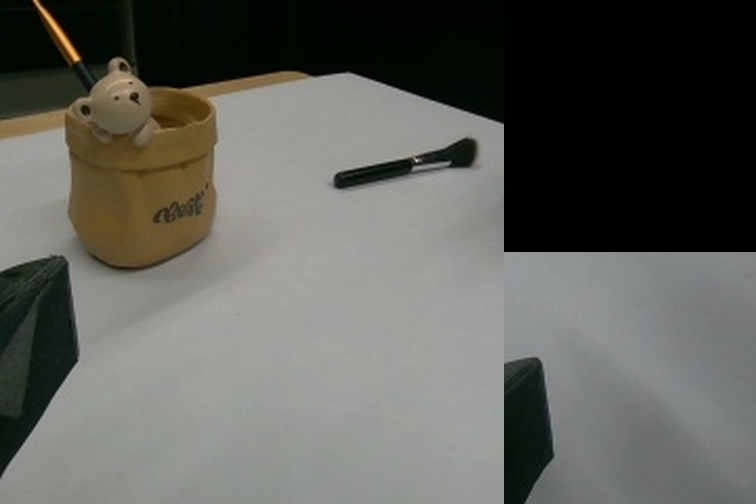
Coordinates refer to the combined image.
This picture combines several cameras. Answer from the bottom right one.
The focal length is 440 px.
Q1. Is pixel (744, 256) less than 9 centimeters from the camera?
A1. no

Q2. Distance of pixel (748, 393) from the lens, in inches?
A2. 4.6 inches

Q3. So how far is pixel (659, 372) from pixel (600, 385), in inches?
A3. 0.6 inches

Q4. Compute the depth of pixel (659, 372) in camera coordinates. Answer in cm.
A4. 12.2 centimeters

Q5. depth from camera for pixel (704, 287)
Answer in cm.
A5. 12.4 centimeters

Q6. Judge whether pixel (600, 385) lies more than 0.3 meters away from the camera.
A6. no

